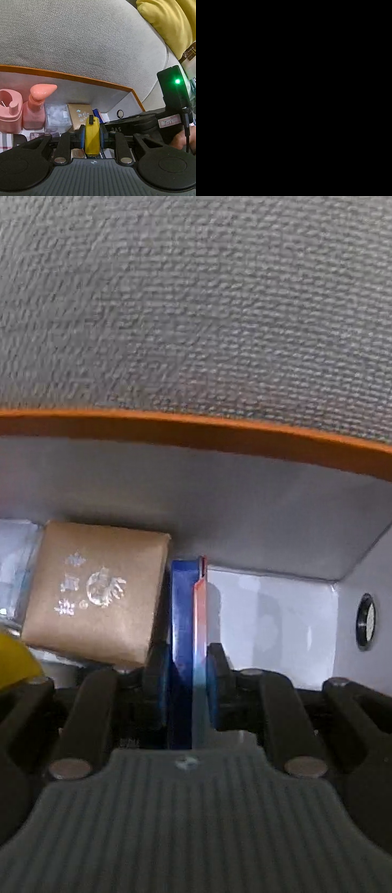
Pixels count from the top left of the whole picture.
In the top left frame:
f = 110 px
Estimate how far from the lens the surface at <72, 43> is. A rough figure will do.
16 cm

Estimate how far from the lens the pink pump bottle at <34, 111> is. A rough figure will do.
15 cm

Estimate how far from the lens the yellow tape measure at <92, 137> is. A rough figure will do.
12 cm

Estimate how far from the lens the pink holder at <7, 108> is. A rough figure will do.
11 cm

